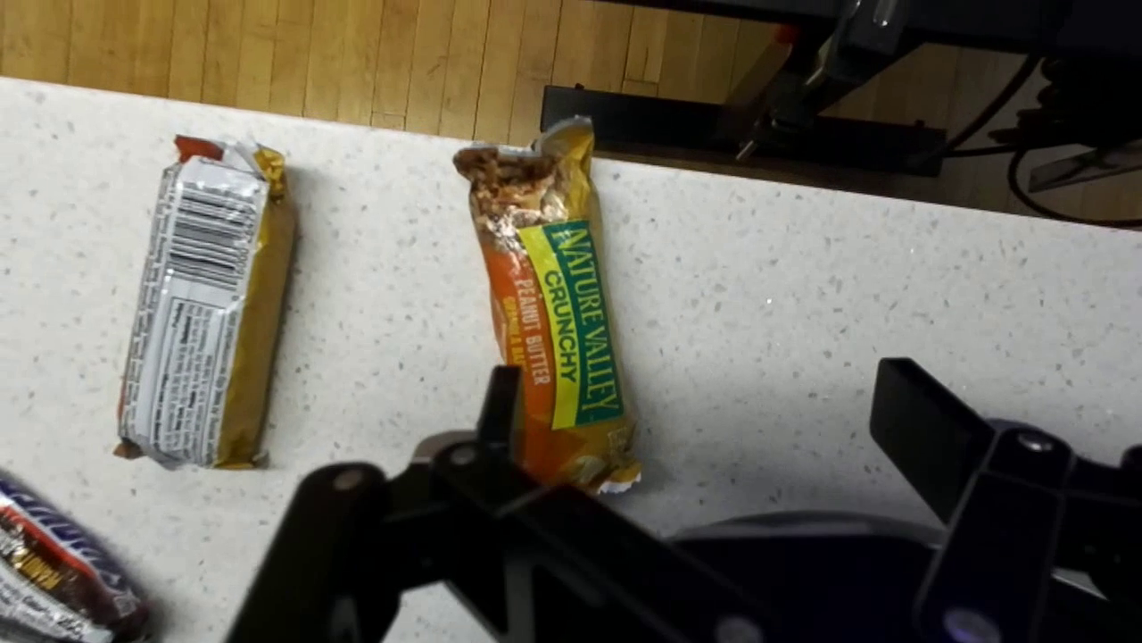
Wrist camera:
Along its longest axis, how long is the silver snack bar at (x=192, y=330)? Say it as you would aloud.
eleven centimetres
how far between the silver snack bar at (x=192, y=330) and the candy bar at (x=53, y=567)
Say it as you would aloud.
eleven centimetres
